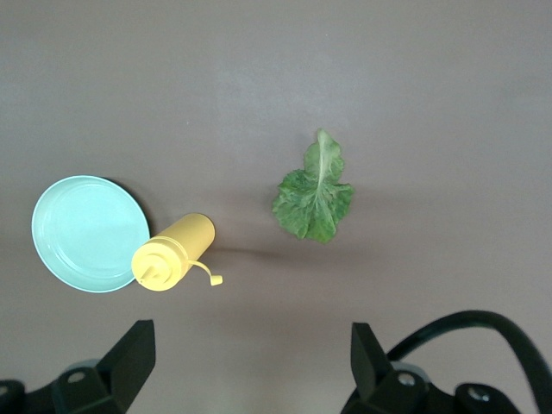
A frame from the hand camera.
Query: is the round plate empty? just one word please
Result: yes
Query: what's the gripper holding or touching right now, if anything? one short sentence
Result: the gripper isn't holding or touching anything.
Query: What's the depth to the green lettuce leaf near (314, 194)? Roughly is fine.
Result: 0.52 metres
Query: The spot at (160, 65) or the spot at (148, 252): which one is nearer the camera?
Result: the spot at (148, 252)
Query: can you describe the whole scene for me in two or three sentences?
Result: a mint green plate, a yellow squeeze bottle and a green lettuce leaf are on a plain greyish surface. the bottle is right by the plate on the left, and the leaf is off to the right of them. black gripper parts and a black cable show along the bottom edge.
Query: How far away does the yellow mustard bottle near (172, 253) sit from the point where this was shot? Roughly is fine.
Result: 0.39 metres
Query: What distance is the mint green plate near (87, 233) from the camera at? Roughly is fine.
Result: 0.56 metres
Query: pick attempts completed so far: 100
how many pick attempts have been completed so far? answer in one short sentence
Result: 100 pick attempts have been completed so far.
